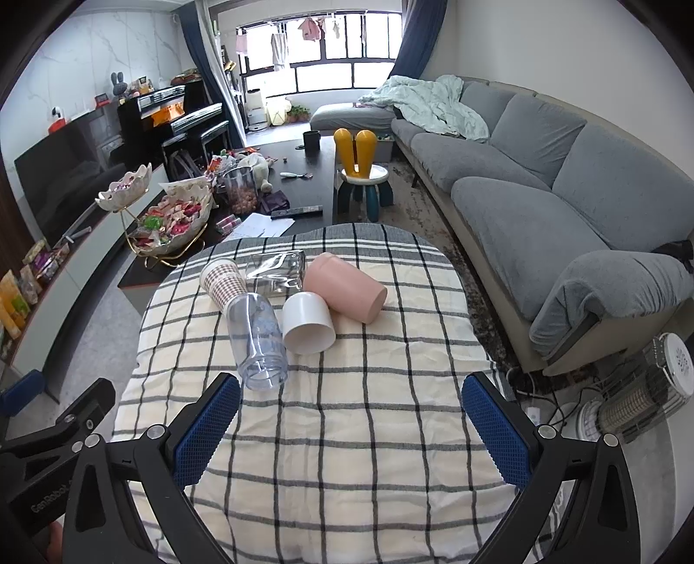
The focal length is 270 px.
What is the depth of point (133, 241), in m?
0.601
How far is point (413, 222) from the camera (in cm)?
144.2
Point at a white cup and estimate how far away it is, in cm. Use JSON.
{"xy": [307, 324], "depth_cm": 31.7}
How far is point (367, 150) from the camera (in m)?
1.159
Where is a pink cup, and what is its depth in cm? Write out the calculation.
Position in the image: (350, 292)
Endpoints: (331, 308), (357, 268)
Size in the image = sqrt((357 - 331)^2 + (308 - 268)^2) = 48 px
Real size ≈ 6.5 cm
Distance from the camera = focal length * real size / size in the image = 270 * 6.5 / 48 = 36.6 cm
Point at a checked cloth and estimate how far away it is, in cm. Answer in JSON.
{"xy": [360, 463], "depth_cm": 26.2}
